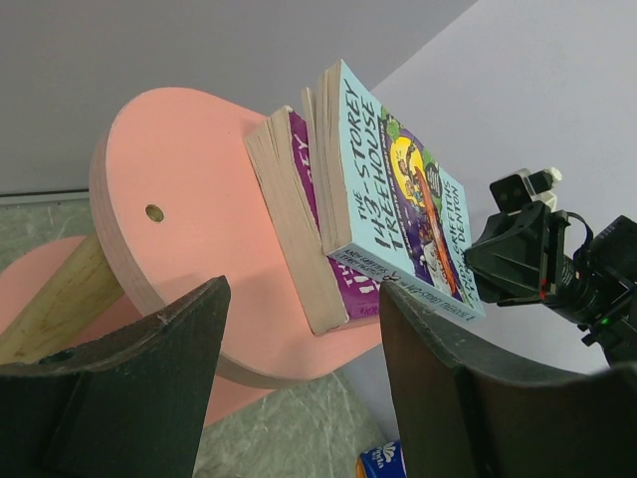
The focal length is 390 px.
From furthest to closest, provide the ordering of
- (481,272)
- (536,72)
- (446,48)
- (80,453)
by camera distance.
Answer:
1. (446,48)
2. (536,72)
3. (481,272)
4. (80,453)

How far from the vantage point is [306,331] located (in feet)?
0.659

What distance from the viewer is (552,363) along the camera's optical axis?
26.80 inches

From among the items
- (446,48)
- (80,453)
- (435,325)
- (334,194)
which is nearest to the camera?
(80,453)

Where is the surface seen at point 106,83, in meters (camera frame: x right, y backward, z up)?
(-0.227, -0.414, 0.170)

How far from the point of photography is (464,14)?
2.149ft

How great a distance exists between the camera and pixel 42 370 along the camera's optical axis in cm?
6.2

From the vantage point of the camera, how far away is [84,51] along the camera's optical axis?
36.3 centimetres

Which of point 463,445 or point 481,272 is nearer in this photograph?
point 463,445

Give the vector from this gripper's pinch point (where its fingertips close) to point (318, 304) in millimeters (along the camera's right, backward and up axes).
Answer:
(7, -52, -15)

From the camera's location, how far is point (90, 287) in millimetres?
171

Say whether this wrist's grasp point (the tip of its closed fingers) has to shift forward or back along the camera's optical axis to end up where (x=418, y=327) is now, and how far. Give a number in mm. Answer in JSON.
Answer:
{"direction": "back", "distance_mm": 53}

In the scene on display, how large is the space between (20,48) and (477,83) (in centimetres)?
63.5

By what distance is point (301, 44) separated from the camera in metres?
0.519

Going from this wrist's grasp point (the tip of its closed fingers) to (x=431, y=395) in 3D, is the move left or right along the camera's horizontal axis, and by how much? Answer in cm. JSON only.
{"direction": "right", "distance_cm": 3.0}

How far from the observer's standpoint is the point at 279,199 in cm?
22.2

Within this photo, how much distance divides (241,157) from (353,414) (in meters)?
0.681

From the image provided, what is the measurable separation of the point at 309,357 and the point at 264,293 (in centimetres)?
3.9

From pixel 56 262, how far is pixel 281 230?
190mm

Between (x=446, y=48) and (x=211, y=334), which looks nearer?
(x=211, y=334)

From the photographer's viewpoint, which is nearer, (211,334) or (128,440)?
(128,440)

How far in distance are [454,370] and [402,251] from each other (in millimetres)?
175

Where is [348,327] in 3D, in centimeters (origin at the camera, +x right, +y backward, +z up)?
(1.8, -22.8, -5.0)

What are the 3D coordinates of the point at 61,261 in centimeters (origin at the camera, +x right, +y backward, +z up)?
(-19.4, -29.2, -1.5)

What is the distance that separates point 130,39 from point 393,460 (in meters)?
0.710

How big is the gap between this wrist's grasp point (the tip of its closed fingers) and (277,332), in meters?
0.044

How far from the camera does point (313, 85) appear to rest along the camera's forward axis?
0.633m
